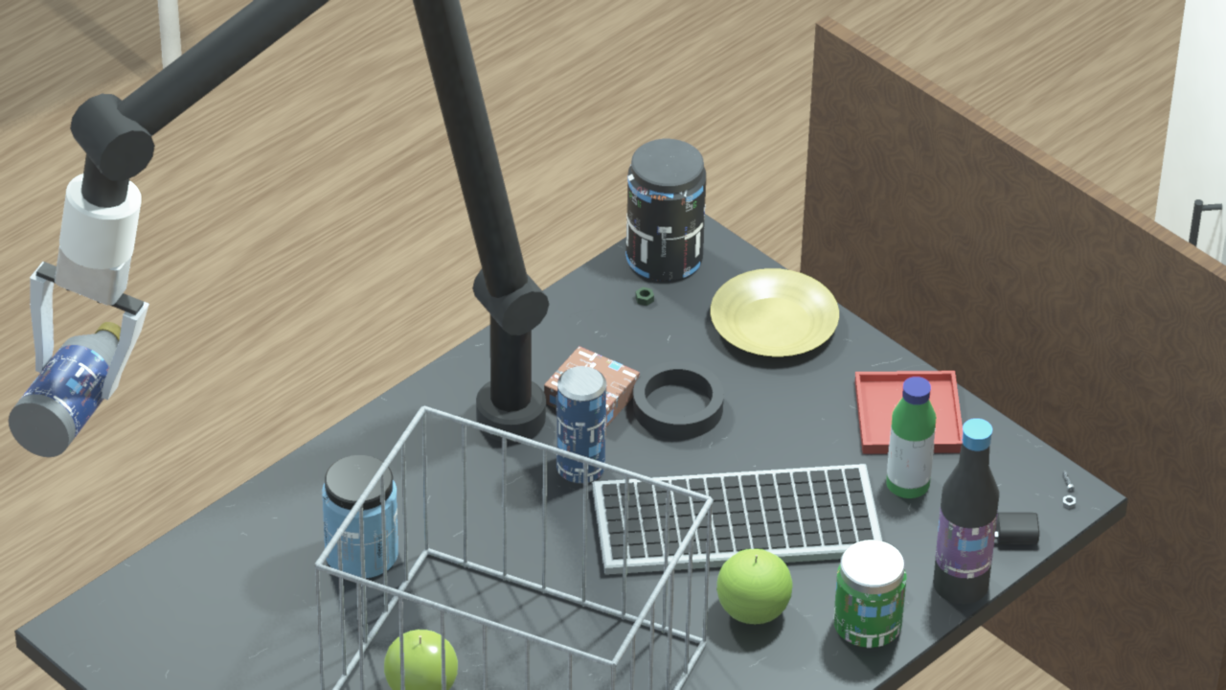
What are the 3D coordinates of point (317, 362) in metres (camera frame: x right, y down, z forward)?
(-0.400, 0.024, 5.568)

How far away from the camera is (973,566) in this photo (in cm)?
433.6

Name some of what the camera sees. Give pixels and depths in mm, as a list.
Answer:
- jar (870, 594): 4270 mm
- nut (645, 300): 4700 mm

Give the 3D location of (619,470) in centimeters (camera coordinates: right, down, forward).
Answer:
(0.6, 12.8, 420.3)

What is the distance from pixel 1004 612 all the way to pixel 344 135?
4.295 ft

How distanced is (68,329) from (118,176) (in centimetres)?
169.3

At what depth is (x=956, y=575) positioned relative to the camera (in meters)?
4.346

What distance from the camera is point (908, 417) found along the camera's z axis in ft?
14.481

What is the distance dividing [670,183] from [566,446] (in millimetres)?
360

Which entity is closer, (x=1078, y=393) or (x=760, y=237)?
(x=1078, y=393)

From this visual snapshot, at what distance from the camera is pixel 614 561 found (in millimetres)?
4393

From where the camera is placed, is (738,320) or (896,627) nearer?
(896,627)

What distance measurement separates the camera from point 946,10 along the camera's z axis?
6146 millimetres

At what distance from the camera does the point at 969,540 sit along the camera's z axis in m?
4.307

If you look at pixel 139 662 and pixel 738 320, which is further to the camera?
pixel 738 320

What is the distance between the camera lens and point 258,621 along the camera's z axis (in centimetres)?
434.0

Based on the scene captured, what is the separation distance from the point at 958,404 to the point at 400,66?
1680mm

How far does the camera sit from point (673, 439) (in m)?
4.549
